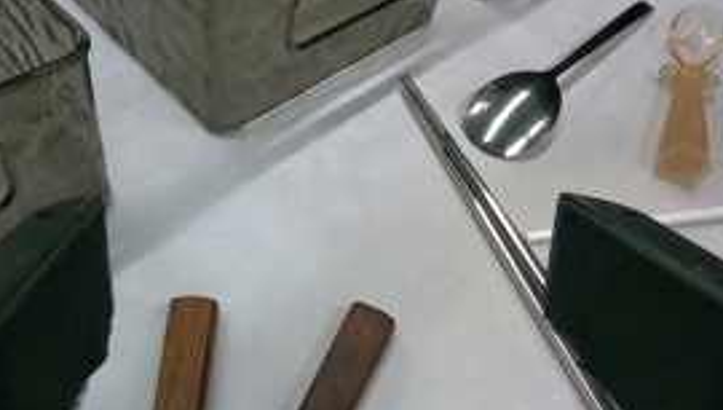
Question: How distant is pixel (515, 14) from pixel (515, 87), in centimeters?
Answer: 8

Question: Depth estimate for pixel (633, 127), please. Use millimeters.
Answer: 299

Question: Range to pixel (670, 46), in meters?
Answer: 0.34

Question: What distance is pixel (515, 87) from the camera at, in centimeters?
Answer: 28

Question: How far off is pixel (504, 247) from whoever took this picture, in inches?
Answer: 9

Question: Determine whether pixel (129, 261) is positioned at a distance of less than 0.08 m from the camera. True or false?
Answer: False.

